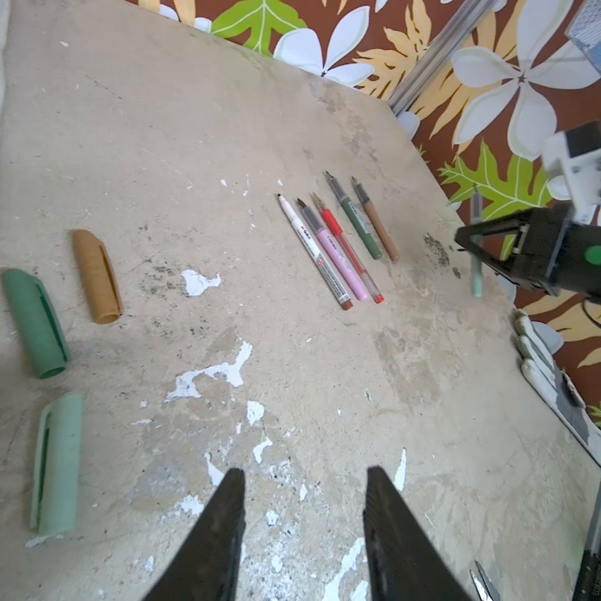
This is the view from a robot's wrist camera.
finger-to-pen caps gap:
16.4 cm
